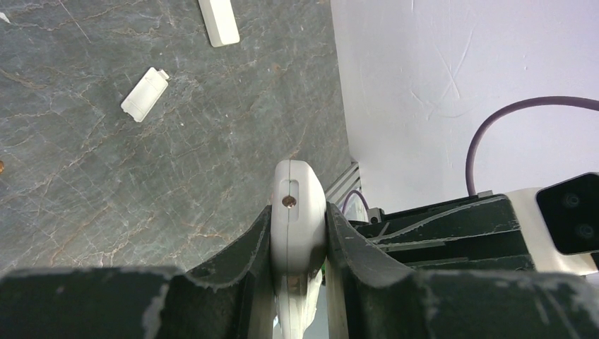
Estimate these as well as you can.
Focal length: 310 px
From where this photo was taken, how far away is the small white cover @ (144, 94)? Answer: 30.2 centimeters.
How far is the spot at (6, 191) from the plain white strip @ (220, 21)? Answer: 26.6 centimeters.
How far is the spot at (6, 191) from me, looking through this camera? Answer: 21.6 centimeters.
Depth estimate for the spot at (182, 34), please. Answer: 33.9 centimeters.
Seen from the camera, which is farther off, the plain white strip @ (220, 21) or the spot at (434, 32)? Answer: The spot at (434, 32).
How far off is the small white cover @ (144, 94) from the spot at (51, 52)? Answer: 7.7 centimeters.
